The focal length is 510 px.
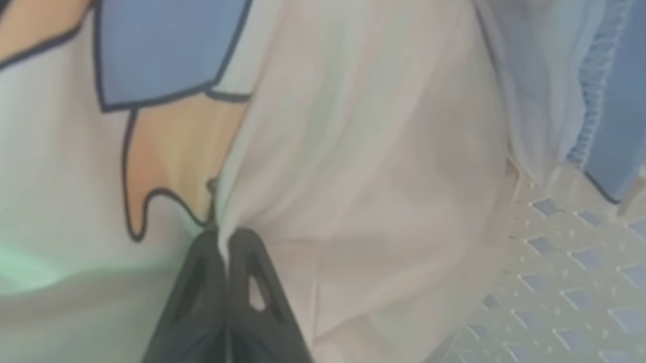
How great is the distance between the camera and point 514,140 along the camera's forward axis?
119 mm

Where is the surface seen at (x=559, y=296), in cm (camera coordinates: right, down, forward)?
(6.2, 3.0, 14.7)

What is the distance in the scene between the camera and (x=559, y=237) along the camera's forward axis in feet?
0.466

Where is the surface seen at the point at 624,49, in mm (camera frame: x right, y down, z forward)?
(52, -23, 95)

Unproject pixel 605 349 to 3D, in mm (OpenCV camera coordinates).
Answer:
(70, 42, 141)

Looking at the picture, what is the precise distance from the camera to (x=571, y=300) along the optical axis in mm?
145

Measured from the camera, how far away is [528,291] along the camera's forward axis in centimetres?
15.2

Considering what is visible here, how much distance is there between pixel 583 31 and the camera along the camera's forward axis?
0.312 feet

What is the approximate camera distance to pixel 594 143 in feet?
0.361

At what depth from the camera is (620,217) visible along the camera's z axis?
13.3 cm

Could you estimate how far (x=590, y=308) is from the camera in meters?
0.142

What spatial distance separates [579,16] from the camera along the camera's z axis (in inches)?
3.70

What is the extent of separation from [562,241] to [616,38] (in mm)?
63
